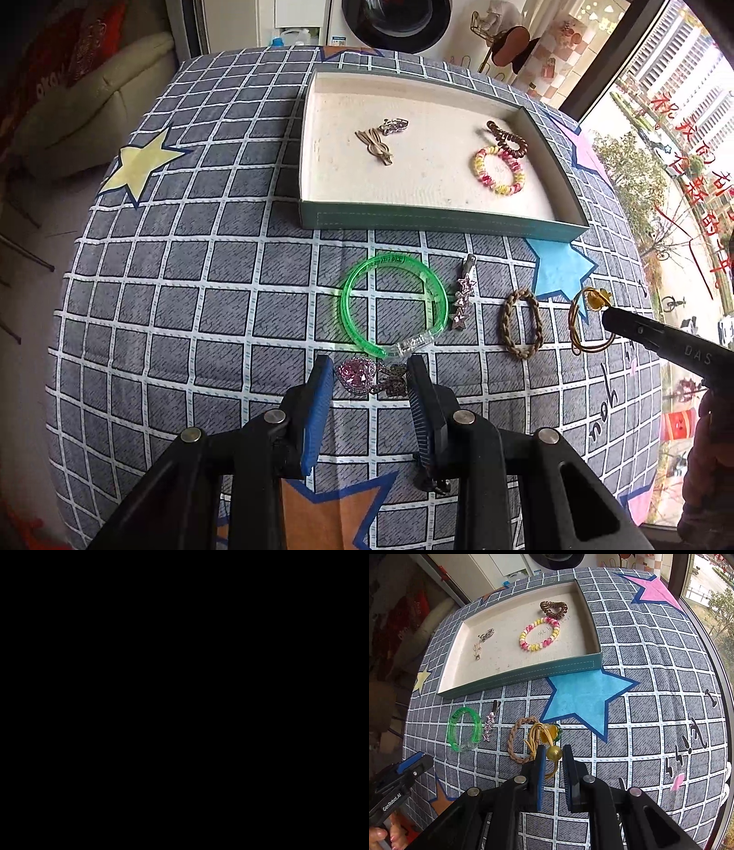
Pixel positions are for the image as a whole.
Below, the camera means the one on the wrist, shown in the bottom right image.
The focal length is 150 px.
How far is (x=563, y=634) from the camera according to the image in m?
0.226

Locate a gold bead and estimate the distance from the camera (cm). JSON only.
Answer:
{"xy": [554, 753], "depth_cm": 11.3}

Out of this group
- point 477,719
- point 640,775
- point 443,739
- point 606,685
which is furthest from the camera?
point 443,739

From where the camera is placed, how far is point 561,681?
205mm

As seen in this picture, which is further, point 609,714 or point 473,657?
point 473,657

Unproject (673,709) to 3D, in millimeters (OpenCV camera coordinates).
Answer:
(155, 6, 151)

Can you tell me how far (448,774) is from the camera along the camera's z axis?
21.2 centimetres

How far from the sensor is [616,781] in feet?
0.480

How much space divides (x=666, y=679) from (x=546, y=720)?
172 millimetres

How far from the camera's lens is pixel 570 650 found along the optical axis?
0.701 ft

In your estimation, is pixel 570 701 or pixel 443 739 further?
pixel 443 739

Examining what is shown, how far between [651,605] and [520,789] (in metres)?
0.348

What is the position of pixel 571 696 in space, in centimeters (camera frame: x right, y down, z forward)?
(2.6, -0.7, 19.4)

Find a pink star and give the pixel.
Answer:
[654,592]

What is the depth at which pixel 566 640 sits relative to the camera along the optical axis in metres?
0.221

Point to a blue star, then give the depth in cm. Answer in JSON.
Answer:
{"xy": [587, 696], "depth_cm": 18.8}

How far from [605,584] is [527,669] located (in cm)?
27.9

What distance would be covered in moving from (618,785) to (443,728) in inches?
12.27

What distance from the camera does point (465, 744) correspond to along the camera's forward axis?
0.201 meters

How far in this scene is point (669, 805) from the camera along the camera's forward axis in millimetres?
113
